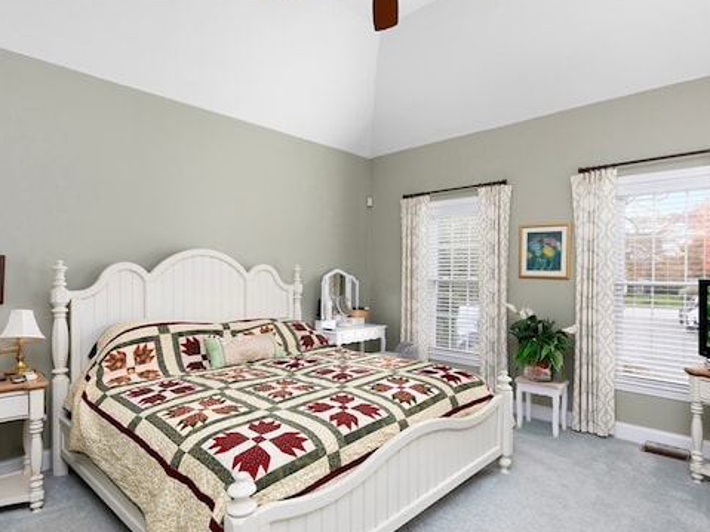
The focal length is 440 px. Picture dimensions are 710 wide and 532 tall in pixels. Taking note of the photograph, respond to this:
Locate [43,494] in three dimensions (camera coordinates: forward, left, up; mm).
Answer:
(2580, 1843, -1354)

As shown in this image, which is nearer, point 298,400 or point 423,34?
point 298,400

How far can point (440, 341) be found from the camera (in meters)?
5.02

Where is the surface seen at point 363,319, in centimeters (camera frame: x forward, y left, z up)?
(513, -10, -63)

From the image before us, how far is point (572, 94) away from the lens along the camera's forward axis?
392cm

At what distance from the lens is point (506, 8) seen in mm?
3617

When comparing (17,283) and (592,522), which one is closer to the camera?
(592,522)

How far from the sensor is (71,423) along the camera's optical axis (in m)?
2.75

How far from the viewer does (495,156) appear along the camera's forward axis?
4511 mm

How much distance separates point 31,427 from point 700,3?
16.6ft

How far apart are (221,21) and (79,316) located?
2.50 meters

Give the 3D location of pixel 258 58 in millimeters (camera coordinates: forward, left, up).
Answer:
(3893, 849, 1828)

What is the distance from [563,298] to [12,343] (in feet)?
14.5

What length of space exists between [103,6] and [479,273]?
12.7ft

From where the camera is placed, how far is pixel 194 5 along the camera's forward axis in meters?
3.30

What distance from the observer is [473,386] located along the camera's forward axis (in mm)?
2943

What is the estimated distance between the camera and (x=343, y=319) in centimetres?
499

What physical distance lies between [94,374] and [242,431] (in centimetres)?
146

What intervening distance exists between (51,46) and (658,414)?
5373 millimetres

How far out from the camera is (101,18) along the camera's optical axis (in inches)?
122

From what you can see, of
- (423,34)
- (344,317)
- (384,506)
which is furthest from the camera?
(344,317)

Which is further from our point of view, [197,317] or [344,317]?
[344,317]

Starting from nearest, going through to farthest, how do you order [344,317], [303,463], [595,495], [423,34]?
[303,463], [595,495], [423,34], [344,317]
